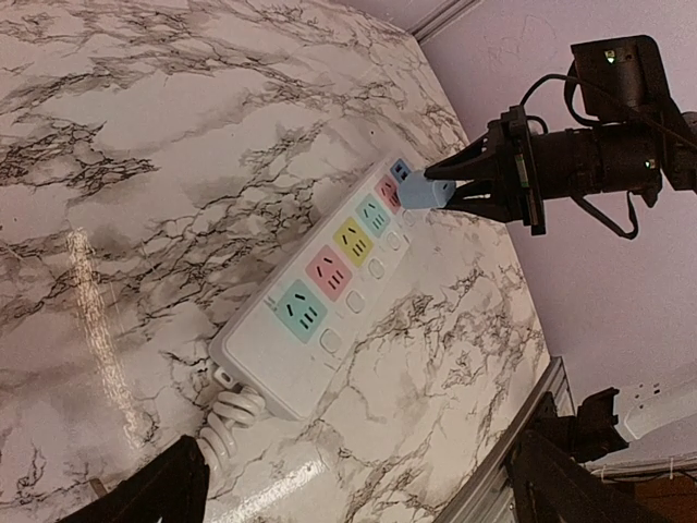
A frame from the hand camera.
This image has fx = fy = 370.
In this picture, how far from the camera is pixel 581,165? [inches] Roughly 9.6 in.
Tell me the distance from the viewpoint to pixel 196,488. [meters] Maybe 0.085 m.
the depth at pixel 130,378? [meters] 0.188 m, roughly.
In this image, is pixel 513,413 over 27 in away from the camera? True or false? false
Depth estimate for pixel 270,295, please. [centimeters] Roughly 23.9 cm from the viewpoint.
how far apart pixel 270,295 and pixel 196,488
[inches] Around 6.3 in, point to point.
